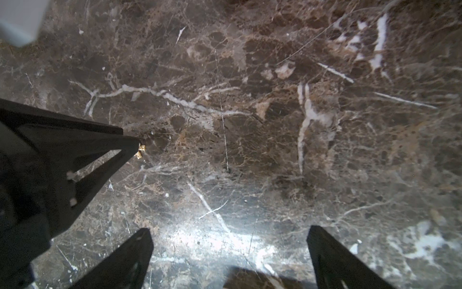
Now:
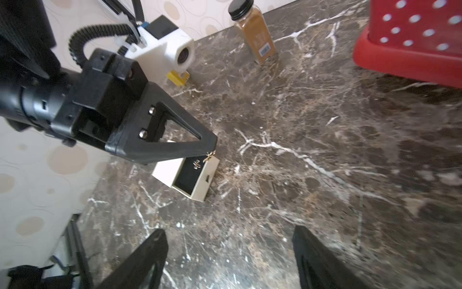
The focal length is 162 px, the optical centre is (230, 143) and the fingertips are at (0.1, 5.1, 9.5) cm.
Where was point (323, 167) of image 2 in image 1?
[184, 99]
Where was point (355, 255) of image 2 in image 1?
[226, 178]
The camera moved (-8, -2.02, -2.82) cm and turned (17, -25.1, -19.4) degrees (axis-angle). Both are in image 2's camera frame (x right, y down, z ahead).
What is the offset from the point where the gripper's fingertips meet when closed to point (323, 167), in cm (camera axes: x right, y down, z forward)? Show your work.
Match in image 1: (184, 99)
Lens distortion: small
Corrected for the turn = (184, 99) rotated by (-17, 25.1, 19.4) degrees = (264, 148)
Shift in x = 264 − 323 = -59 px
Pixels from centre = 264 − 230 = 34 px
Depth = (focal length × move right − pixels from centre × move ahead) / shift = (162 × (-8) − 34 × (-2.82)) / (-59) = (-1296 − (-95.88)) / (-59) = -1200.12 / (-59) = 20.3 cm
Right of the camera ≈ 11.7 cm
Down from the camera ≈ 2.8 cm
From the fingertips = (right, down, depth) − fingertips = (11.7, 2.8, 20.3) − (0.1, 5.1, 9.5) = (11.6, -2.3, 10.8) cm
Between the fingers? no
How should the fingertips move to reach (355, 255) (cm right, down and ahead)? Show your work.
Match in image 1: (226, 178)
Lens distortion: small
Corrected for the turn = (226, 178) rotated by (-17, 25.1, 19.4) degrees = (280, 248)
Shift in x = 280 − 355 = -75 px
Pixels from centre = 280 − 230 = 50 px
Depth = (focal length × move right − pixels from centre × move ahead) / shift = (162 × (-8) − 50 × (-2.82)) / (-75) = (-1296 − (-141)) / (-75) = -1155 / (-75) = 15.4 cm
Right of the camera ≈ 11.9 cm
Down from the camera ≈ 9.9 cm
From the fingertips = (right, down, depth) − fingertips = (11.9, 9.9, 15.4) − (0.1, 5.1, 9.5) = (11.8, 4.8, 5.9) cm
Between the fingers? no
